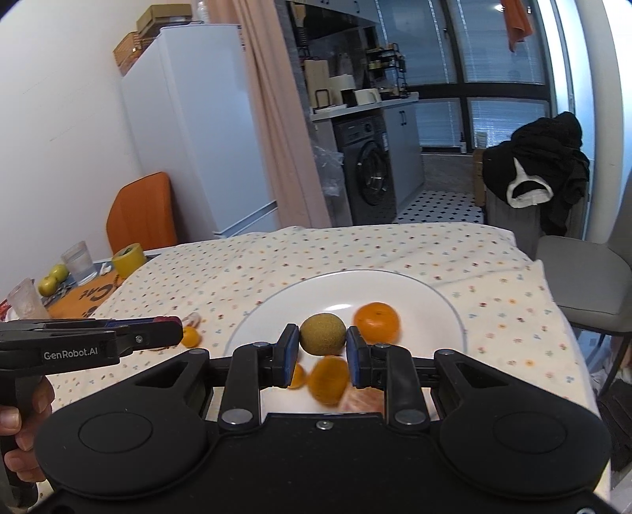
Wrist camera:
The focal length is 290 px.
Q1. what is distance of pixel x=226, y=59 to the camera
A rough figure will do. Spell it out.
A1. Thirty-seven inches

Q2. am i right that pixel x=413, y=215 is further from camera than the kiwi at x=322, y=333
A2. Yes

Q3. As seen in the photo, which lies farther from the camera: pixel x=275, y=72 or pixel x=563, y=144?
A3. Pixel x=275, y=72

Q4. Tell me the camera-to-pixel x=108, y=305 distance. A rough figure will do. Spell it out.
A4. Seventeen inches

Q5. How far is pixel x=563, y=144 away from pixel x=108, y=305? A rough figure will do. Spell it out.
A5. Fifty-four inches

